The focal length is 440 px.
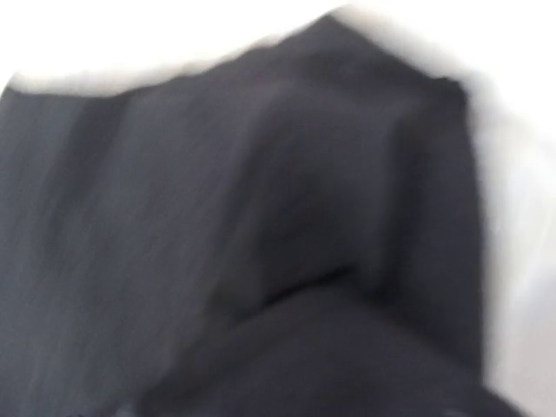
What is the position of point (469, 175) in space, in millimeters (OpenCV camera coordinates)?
(53, -9, 113)

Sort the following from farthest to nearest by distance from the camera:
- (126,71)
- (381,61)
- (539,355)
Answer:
(126,71), (381,61), (539,355)

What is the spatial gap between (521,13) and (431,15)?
2.6 cm

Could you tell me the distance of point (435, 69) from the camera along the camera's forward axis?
0.393 ft

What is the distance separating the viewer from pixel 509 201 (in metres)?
0.106

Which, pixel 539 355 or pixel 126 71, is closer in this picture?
pixel 539 355

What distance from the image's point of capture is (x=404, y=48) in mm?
125

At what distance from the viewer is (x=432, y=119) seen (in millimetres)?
117

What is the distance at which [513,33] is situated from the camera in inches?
4.29

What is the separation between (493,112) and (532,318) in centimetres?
5.4

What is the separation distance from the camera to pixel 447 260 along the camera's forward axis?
112 millimetres

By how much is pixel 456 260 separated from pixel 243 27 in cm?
10.8

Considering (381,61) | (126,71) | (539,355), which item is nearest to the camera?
(539,355)

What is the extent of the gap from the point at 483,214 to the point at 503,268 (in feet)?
0.050

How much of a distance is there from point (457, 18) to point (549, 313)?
0.085m

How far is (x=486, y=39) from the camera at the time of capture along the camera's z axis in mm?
113

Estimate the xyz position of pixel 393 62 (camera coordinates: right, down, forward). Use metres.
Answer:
(0.036, -0.044, 0.127)

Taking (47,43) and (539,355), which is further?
(47,43)

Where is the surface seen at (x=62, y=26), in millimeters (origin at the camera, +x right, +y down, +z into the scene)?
(-115, -99, 216)

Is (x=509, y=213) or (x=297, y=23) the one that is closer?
(x=509, y=213)

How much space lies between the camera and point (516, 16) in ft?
0.358

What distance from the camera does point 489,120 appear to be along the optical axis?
11.0cm
